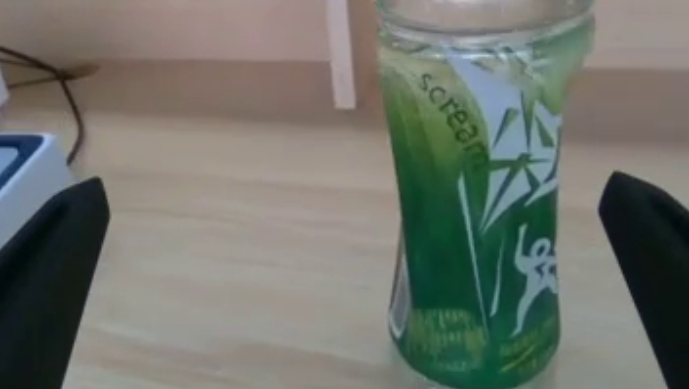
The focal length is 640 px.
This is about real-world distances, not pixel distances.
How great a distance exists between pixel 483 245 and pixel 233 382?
0.152 metres

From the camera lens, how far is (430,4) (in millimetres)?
183

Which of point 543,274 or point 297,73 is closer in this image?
point 543,274

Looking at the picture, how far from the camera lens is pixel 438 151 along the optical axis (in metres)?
0.200

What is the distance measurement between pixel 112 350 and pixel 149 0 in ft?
1.510

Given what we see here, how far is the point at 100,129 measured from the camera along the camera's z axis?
1.895 feet

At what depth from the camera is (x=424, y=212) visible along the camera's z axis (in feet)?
0.704

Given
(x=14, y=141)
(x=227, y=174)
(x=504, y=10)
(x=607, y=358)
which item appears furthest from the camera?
(x=227, y=174)

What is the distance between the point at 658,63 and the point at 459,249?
40.2cm

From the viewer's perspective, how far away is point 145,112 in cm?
59.8

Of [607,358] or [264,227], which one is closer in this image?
[607,358]

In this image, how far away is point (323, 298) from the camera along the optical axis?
1.138ft

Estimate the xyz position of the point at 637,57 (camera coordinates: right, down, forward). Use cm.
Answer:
(23.6, -11.0, 53.7)

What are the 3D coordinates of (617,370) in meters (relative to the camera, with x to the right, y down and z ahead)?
(0.119, 0.077, 0.283)

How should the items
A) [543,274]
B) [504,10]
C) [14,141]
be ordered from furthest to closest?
[14,141] → [543,274] → [504,10]

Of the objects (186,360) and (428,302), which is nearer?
(428,302)

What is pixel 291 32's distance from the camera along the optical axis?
0.644 m

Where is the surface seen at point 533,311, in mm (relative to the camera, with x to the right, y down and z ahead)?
(67, 42, 229)

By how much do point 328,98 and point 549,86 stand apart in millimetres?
389

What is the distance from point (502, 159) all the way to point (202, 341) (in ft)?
0.653

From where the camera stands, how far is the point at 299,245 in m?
0.392

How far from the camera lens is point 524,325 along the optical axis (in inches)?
9.03

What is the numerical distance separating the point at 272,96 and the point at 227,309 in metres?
0.287
